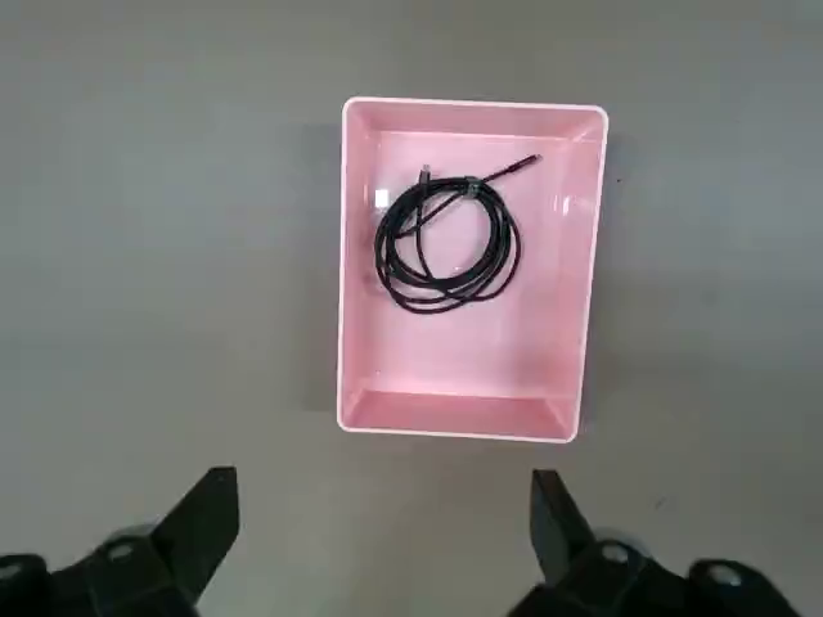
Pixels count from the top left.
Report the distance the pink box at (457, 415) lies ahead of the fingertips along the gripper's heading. 38.1 centimeters.
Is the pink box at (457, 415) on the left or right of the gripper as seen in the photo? Right.
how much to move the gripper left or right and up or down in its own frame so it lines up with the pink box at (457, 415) Right: 4.9 centimeters, down: 10.8 centimeters.
